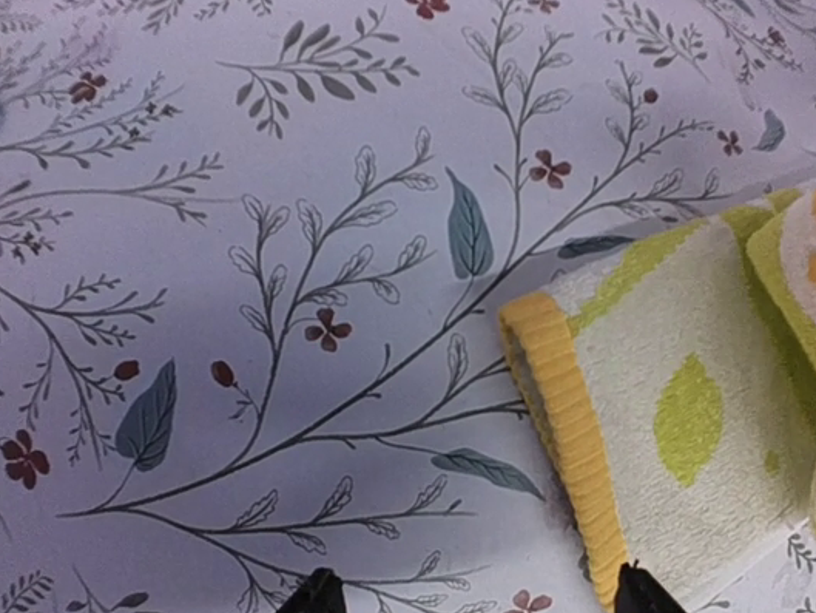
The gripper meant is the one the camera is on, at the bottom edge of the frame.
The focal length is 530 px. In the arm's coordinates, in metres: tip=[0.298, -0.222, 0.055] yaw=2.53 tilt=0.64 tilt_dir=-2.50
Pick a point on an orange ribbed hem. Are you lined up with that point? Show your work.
Orange ribbed hem: pixel (537, 337)
Where the gripper would land if lowered straight down: (441, 537)
Gap right in the picture ≈ 0.021 m
Gap up in the picture ≈ 0.055 m
Picture right, in the arm's axes = (cos(yaw), sin(yaw)) = (cos(2.53), sin(2.53)) = (-0.819, 0.574)
Picture up, in the arm's axes = (-sin(yaw), cos(yaw)) = (-0.574, -0.819)
Move = gap right * picture right + gap up * picture up = 0.021 * (-0.819, 0.574) + 0.055 * (-0.574, -0.819) = (-0.049, -0.033) m
Target = tip + move = (0.298, -0.222) + (-0.049, -0.033) = (0.249, -0.255) m
Distance to move = sqrt((-0.049)^2 + (-0.033)^2) = 0.059 m
Lined up (within 0.02 m)? 0.059 >= 0.02, so no
